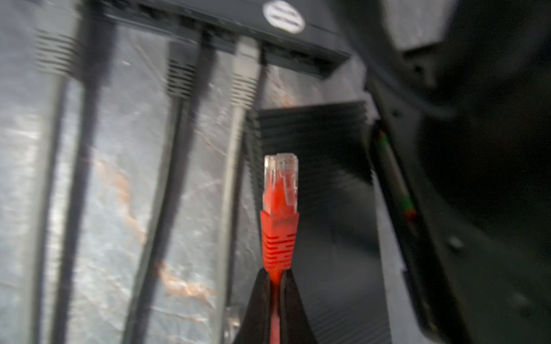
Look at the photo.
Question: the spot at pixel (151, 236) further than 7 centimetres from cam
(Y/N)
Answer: Y.

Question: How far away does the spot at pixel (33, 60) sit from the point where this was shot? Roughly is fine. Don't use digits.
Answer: Eight centimetres.

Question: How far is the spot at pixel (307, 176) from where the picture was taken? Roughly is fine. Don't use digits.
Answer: Ten centimetres.

